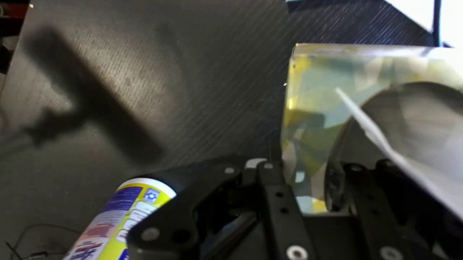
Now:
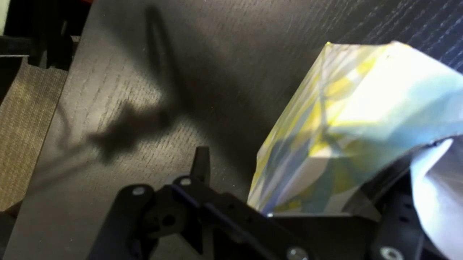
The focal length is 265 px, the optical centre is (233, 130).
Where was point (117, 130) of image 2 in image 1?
[43, 126]
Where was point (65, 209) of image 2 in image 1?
[10, 177]
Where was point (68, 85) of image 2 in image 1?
[4, 94]
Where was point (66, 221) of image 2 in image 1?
[12, 186]
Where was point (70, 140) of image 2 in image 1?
[10, 130]
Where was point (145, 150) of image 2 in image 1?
[65, 140]
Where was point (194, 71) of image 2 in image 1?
[93, 92]
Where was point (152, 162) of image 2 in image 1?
[70, 148]
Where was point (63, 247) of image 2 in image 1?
[11, 204]
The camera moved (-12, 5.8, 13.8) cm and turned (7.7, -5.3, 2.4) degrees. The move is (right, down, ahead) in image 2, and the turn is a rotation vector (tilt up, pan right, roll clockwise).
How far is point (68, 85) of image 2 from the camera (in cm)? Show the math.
Same point in image 1: (4, 94)
Lens distortion: small
Corrected for the turn = (4, 94) rotated by (-7.7, 5.3, -2.4) degrees = (45, 139)
Parallax in y = 139 - 85 = 54 px
Pixels from centre = 139 - 130 = 9 px
Depth = (focal length * move down - pixels from centre * move ahead) / parallax = (265 * 5.8 - 9 * 13.8) / 54 = (1537 - 124.2) / 54 = 1412.8 / 54 = 26.2 cm
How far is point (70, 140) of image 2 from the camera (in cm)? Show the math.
Same point in image 1: (10, 130)
Lens distortion: small
Corrected for the turn = (10, 130) rotated by (-7.7, 5.3, -2.4) degrees = (48, 173)
Parallax in y = 173 - 140 = 33 px
Pixels from centre = 173 - 130 = 43 px
Depth = (focal length * move down - pixels from centre * move ahead) / parallax = (265 * 5.8 - 43 * 13.8) / 33 = (1537 - 593.4) / 33 = 943.6 / 33 = 28.6 cm
